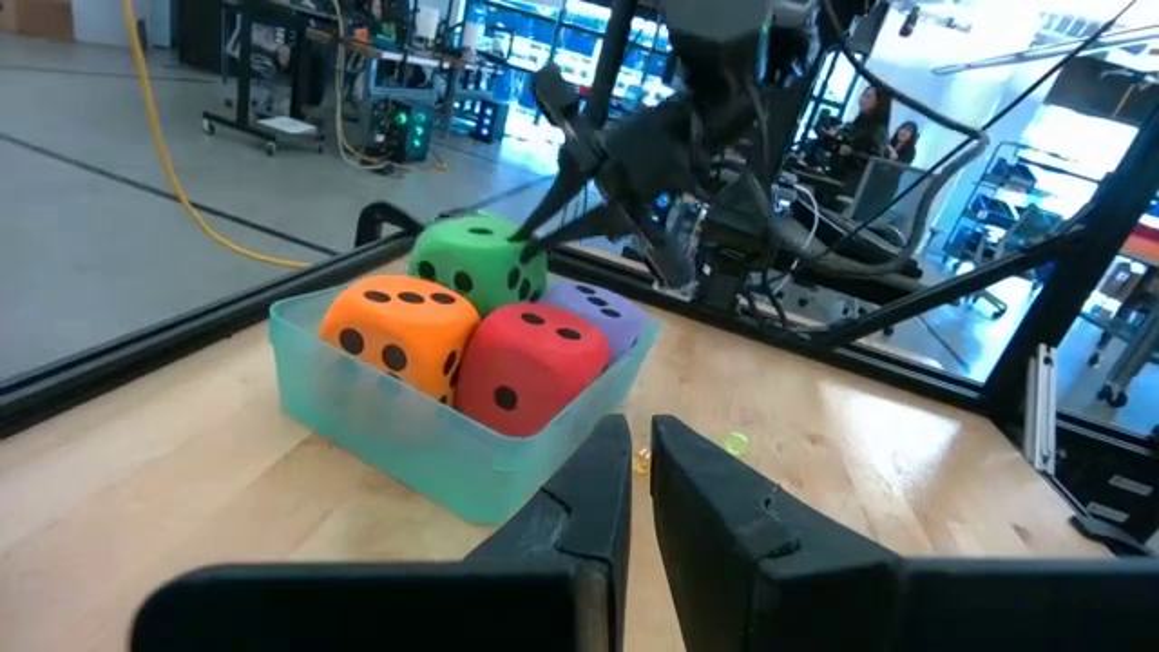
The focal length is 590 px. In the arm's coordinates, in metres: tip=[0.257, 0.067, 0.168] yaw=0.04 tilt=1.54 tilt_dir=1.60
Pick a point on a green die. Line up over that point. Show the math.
Green die: pixel (475, 258)
Where the gripper would land: below the image
Error right in the image ≈ -0.074 m
Error up in the image ≈ 0.306 m
Image right, in the arm's axes = (cos(yaw), sin(yaw)) = (cos(0.04), sin(0.04)) = (0.999, 0.040)
Image up, in the arm's axes = (-sin(yaw), cos(yaw)) = (-0.040, 0.999)
Move = error right · image right + error up · image up = -0.074 · (0.999, 0.040) + 0.306 · (-0.040, 0.999) = (-0.086, 0.303) m
Target = tip + move = (0.257, 0.067) + (-0.086, 0.303) = (0.171, 0.370) m
Length of the move = √((-0.086)² + 0.303²) = 0.315 m
Lined up to begin with (within 0.02 m)? 0.315 ≥ 0.02, so no
